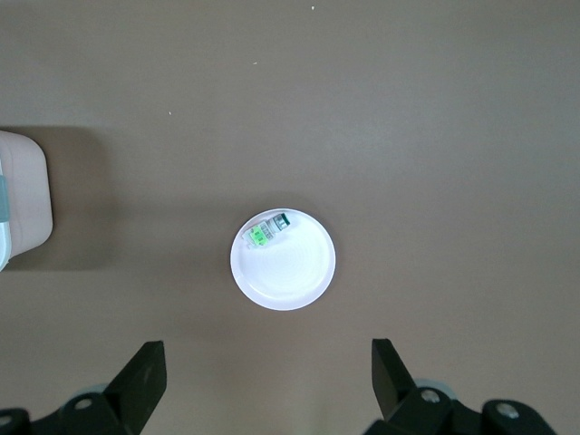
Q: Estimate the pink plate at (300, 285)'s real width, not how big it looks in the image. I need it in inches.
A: 7.3 inches
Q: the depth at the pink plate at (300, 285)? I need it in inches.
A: 25.1 inches
